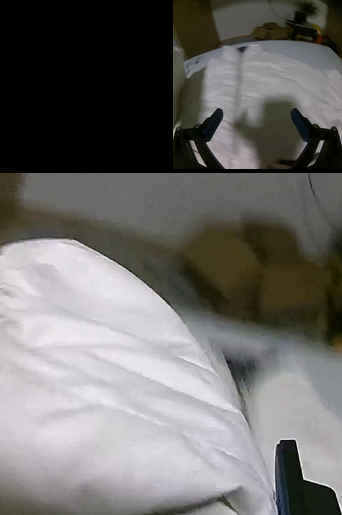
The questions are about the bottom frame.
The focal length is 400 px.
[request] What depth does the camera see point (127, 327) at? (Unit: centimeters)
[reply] 16.0 centimeters.
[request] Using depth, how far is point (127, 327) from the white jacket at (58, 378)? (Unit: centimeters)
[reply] 3.6 centimeters.
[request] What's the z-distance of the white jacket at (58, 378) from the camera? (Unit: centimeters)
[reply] 13.8 centimeters.
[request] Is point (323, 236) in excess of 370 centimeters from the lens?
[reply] No.
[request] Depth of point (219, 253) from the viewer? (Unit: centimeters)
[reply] 129.5 centimeters.
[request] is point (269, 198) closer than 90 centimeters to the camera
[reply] No.
